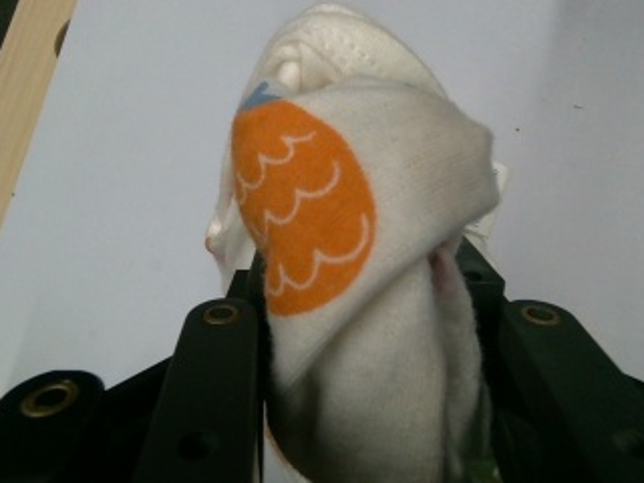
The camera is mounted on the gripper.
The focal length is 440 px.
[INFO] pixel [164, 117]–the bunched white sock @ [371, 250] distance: 28.8 cm
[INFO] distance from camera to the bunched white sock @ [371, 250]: 6.6 cm
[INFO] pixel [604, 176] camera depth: 23.5 cm
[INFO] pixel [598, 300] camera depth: 22.4 cm
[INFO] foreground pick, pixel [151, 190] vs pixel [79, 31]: Pixel [151, 190]
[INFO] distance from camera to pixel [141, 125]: 31.5 cm
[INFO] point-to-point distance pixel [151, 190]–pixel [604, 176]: 27.9 cm
